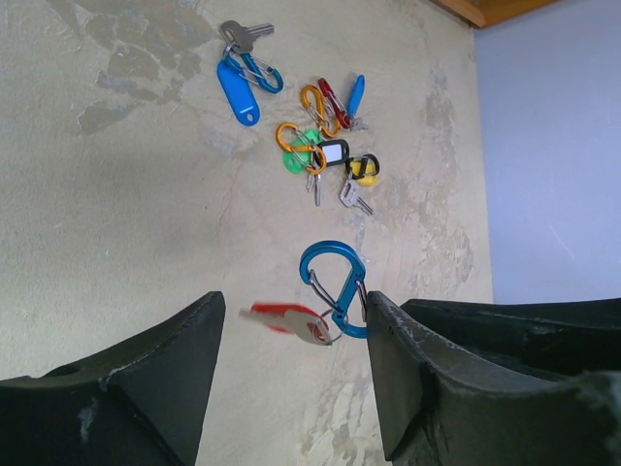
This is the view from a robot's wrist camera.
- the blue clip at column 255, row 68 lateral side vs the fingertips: left
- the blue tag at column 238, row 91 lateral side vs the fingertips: left
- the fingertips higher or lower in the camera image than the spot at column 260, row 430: higher
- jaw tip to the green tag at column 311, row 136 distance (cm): 21
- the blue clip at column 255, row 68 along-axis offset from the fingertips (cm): 20
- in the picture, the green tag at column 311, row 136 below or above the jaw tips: above
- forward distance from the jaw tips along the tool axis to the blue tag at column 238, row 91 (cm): 18
